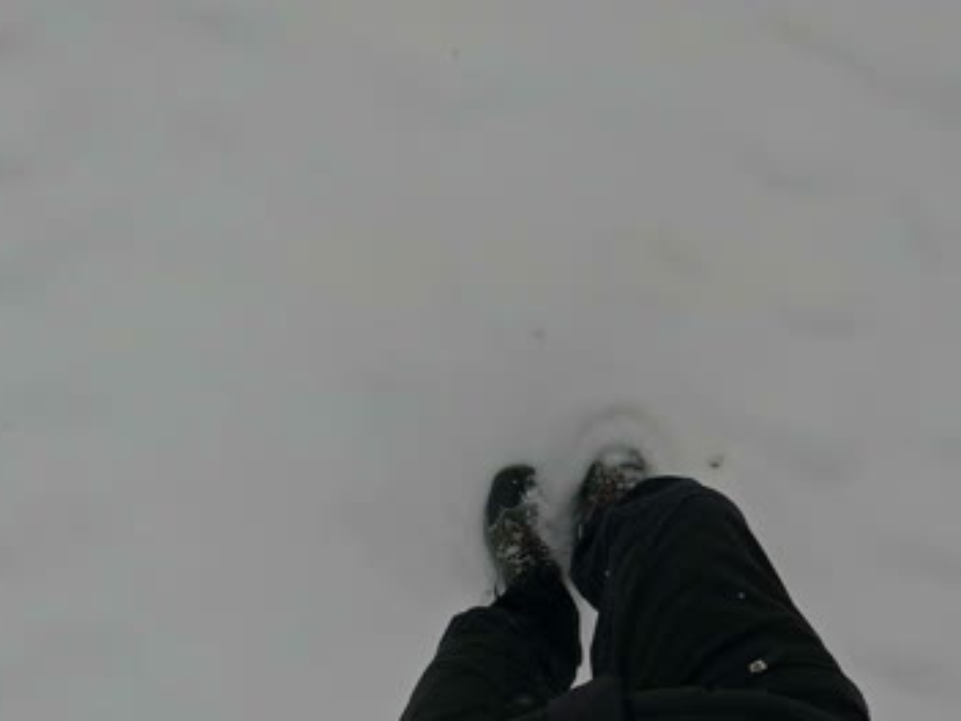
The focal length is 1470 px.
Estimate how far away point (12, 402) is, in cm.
288.9
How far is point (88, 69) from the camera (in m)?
3.063
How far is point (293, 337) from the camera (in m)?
2.969
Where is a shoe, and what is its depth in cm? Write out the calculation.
Position in the image: (514, 525)
Opposite edges: (511, 468), (520, 580)
Span in pixels = √((520 − 511)² + (580 − 468)²) = 112 px
Actual span ≈ 22.0 cm
Depth = focal length × actual span ÷ span in pixels = 1470 × 22.0 ÷ 112 = 288.8 cm
